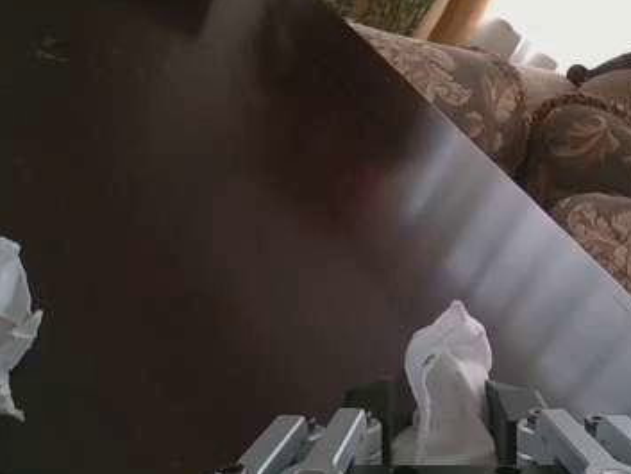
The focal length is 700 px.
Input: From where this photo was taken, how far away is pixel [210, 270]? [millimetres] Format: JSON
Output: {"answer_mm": 252}
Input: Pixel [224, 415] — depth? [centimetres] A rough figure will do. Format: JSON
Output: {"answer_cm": 20}
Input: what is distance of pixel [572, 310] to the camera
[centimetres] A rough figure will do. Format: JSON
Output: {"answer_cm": 32}
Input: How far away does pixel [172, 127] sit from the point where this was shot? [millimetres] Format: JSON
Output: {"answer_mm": 316}
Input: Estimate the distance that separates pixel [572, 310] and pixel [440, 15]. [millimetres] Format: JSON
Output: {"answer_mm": 2429}
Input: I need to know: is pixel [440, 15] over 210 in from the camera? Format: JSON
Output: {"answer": false}
